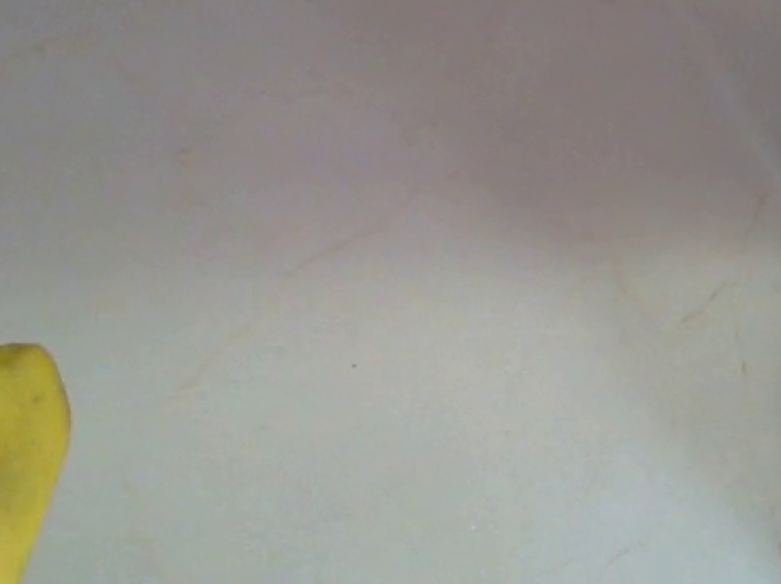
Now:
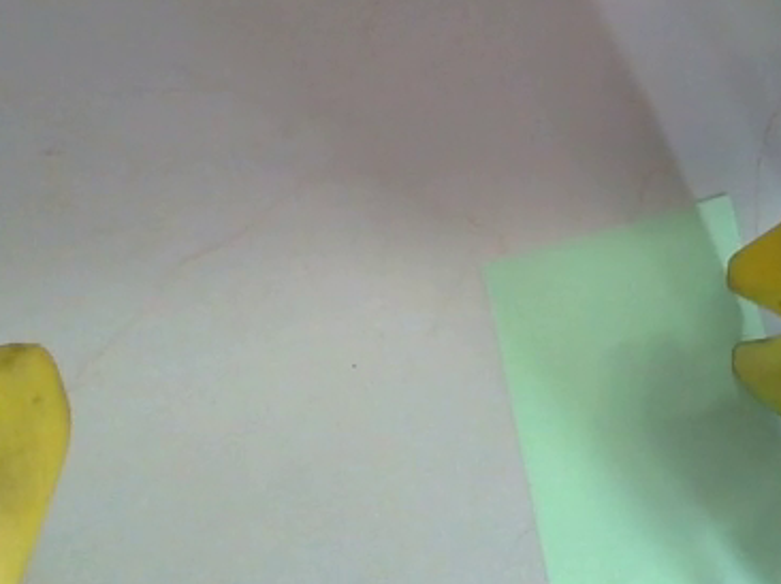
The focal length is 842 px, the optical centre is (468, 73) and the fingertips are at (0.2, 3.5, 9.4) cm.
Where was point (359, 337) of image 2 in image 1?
[467, 350]
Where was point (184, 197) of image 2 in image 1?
[305, 200]
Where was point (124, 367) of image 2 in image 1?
[239, 367]
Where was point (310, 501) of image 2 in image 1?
[409, 509]
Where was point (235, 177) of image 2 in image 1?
[356, 182]
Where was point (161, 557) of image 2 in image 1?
[262, 554]
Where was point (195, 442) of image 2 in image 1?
[301, 443]
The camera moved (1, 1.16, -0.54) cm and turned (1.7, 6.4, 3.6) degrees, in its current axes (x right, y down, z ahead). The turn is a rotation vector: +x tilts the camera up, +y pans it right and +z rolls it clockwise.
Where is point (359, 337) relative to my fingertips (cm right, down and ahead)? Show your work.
Match in image 1: (467, 350)
Lens distortion: small
Corrected for the turn = (467, 350) rotated by (-1.7, -6.4, -3.6) degrees = (391, 382)
Disparity in y = 382 - 337 = 45 px
Pixels from centre = 382 - 73 = 309 px
Depth = (focal length * move down - pixels from centre * move ahead) / disparity = (842 * 1.16 - 309 * (-0.54)) / 45 = (976.72 - (-166.86)) / 45 = 1143.58 / 45 = 25.4 cm
Right of the camera = (x - centre x) * depth / focal length = (359 - 468) * 25.4 / 842 = -3.3 cm
Down from the camera = (y - centre y) * depth / focal length = (337 - 73) * 25.4 / 842 = 8.0 cm
Offset = (right, down, depth) - fingertips = (-3.3, 8.0, 25.4) - (0.2, 3.5, 9.4) = (-3.5, 4.5, 16.0) cm
Between the fingers? no
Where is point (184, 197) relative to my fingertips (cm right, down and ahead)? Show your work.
Match in image 1: (305, 200)
Lens distortion: small
Corrected for the turn = (305, 200) rotated by (-1.7, -6.4, -3.6) degrees = (213, 243)
Disparity in y = 243 - 197 = 46 px
Pixels from centre = 243 - 73 = 170 px
Depth = (focal length * move down - pixels from centre * move ahead) / disparity = (842 * 1.16 - 170 * (-0.54)) / 46 = (976.72 - (-91.8)) / 46 = 1068.52 / 46 = 23.2 cm
Right of the camera = (x - centre x) * depth / focal length = (184 - 468) * 23.2 / 842 = -7.8 cm
Down from the camera = (y - centre y) * depth / focal length = (197 - 73) * 23.2 / 842 = 3.4 cm
Offset = (right, down, depth) - fingertips = (-7.8, 3.4, 23.2) - (0.2, 3.5, 9.4) = (-8.0, -0.1, 13.8) cm
Between the fingers? no
